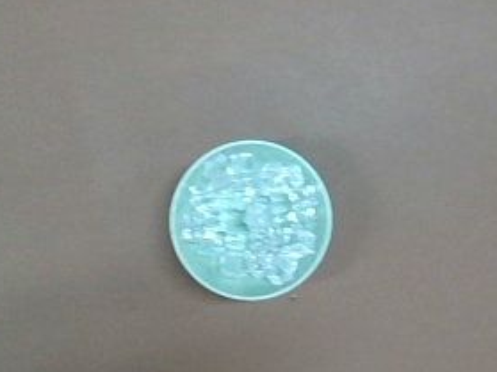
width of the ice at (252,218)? about 11.1 cm
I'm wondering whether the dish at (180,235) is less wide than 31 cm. yes
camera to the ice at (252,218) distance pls about 60.4 cm
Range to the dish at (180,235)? about 58.5 cm
